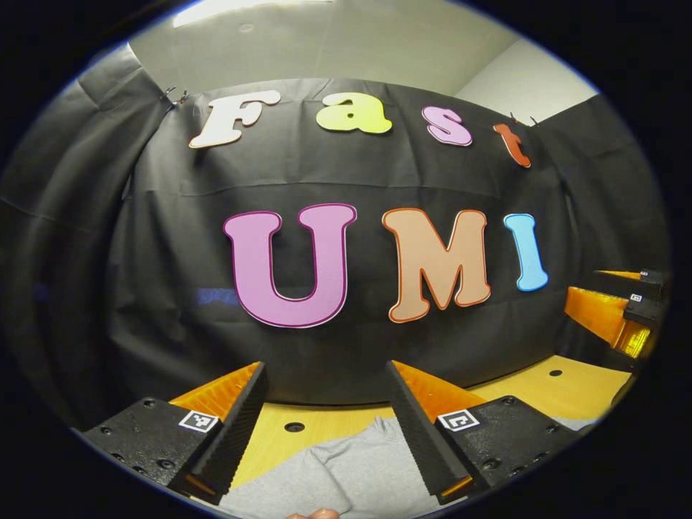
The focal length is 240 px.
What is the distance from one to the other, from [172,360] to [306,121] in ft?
2.96

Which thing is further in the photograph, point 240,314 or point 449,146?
point 449,146

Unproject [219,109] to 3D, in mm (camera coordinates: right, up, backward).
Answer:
(-443, 629, -575)

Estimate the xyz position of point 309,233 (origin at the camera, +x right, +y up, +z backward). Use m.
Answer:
(-0.085, 0.069, -0.534)

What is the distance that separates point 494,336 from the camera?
0.52 metres

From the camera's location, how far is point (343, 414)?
19.82 inches

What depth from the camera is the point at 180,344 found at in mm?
459

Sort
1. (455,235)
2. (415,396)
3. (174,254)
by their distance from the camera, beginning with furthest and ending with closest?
(455,235) → (174,254) → (415,396)

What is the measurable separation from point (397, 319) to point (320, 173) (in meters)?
0.47

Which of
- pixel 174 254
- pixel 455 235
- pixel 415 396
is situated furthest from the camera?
pixel 455 235

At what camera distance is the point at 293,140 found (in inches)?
23.09

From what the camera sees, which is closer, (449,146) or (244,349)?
(244,349)

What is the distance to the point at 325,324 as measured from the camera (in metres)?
0.51

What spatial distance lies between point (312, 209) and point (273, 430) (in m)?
0.65

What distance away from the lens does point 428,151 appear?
61.7 centimetres

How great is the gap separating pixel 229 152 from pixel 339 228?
437mm

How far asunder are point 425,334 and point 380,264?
23.7cm

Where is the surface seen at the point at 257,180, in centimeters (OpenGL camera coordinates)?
(-23.3, 24.3, -55.5)

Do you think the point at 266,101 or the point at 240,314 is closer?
the point at 240,314

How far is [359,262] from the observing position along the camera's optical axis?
21.09 inches

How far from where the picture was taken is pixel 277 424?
444 mm

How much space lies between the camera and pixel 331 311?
1.672 feet

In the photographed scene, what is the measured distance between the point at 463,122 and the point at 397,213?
0.58 meters
